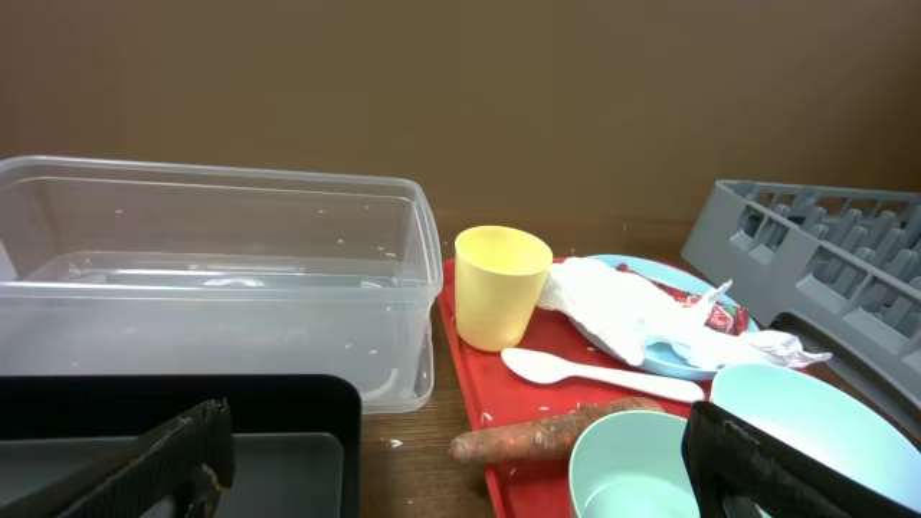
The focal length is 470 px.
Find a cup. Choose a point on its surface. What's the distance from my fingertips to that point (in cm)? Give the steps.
Where the fingertips would meet: pixel (455, 426), depth ≈ 9.5 cm
Cup: pixel (504, 259), depth ≈ 39.6 cm
Ahead = object depth - fingertip depth = 39.6 - 9.5 = 30.1 cm
Right of the fingertips ≈ 3.8 cm
Down from the fingertips ≈ -3.5 cm
Straight-line distance = √(ahead² + right² + down²) = √(30.1² + 3.8² + (-3.5)²) = 30.5 cm
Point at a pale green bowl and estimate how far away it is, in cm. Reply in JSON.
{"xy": [628, 475], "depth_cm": 27.9}
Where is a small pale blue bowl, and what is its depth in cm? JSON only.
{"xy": [664, 361], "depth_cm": 39.2}
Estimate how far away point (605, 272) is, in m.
0.429
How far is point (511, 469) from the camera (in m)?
0.284
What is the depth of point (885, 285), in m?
0.375
